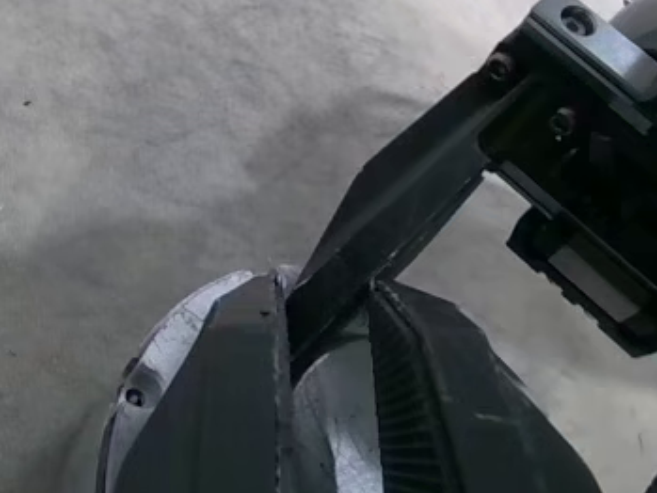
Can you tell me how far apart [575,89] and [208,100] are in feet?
0.32

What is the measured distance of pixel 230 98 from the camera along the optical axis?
194 millimetres

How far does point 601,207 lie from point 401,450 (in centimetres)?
7.6

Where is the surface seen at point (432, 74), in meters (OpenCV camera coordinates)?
(0.036, -0.060, 0.263)

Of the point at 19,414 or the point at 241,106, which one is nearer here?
the point at 19,414

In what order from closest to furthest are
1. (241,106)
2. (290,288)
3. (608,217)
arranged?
(290,288) → (608,217) → (241,106)

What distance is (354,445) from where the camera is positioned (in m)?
0.12

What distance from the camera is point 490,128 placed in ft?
0.41

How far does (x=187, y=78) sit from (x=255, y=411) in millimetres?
136

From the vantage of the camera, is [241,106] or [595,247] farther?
[241,106]

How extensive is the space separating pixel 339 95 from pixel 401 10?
78mm

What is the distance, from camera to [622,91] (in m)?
0.12

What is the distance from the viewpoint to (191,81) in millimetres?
189

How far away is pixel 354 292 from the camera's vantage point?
11.1 centimetres

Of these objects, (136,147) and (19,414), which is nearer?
(19,414)

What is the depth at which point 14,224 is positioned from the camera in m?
0.14

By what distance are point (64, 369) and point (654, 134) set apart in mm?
104

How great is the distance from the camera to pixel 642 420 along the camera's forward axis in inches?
8.17

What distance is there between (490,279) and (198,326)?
0.12 m

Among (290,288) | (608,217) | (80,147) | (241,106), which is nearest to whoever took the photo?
(290,288)

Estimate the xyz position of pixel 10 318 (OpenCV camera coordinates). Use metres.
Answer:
(-0.055, 0.013, 0.124)

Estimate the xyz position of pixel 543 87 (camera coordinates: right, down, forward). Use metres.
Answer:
(0.035, -0.027, 0.126)

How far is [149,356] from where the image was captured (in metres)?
0.10
